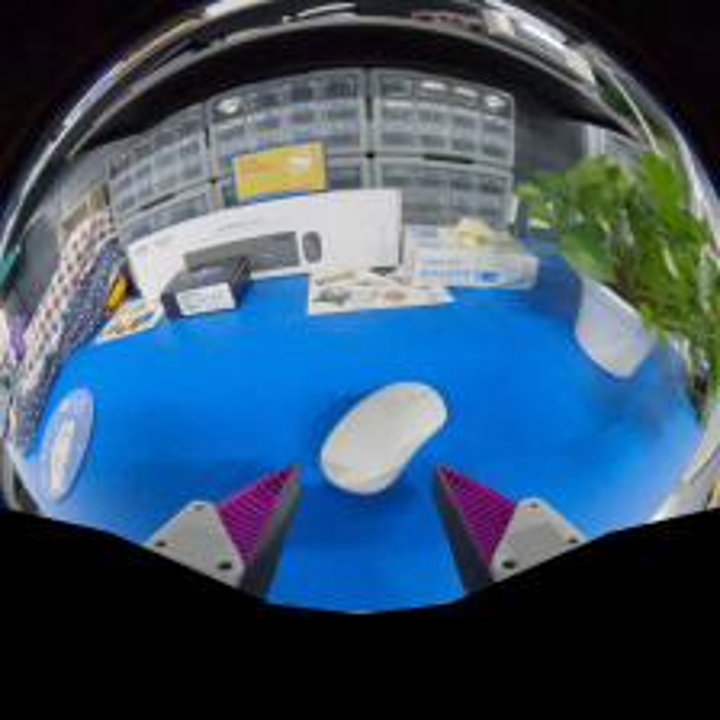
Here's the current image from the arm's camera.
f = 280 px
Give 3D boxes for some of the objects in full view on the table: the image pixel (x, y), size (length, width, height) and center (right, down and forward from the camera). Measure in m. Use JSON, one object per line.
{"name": "white computer mouse", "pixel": [374, 441], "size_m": [0.113, 0.058, 0.031], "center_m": [0.021, 0.061, 0.218]}

